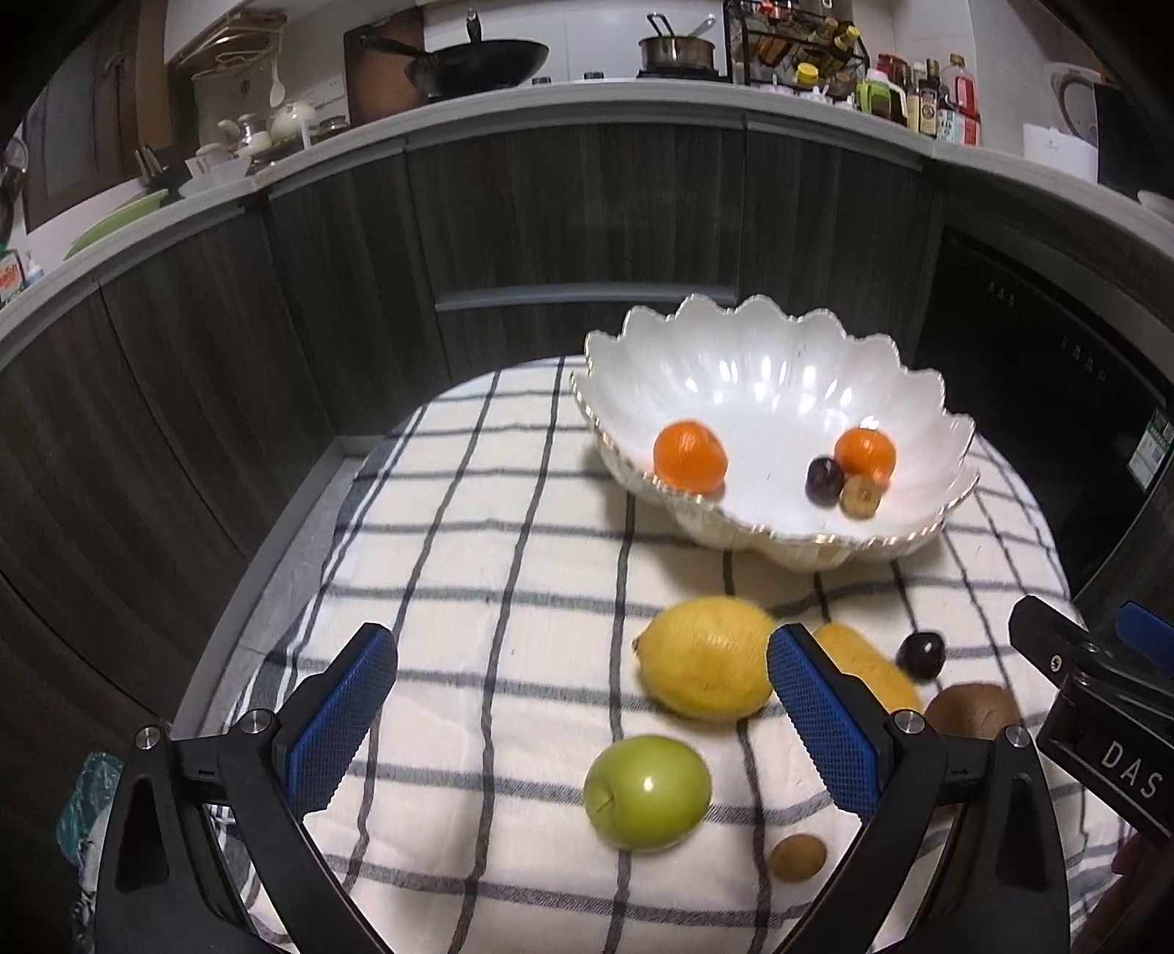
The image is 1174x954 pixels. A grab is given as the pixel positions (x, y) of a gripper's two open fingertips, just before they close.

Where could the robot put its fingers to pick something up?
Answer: [[569, 762], [723, 829]]

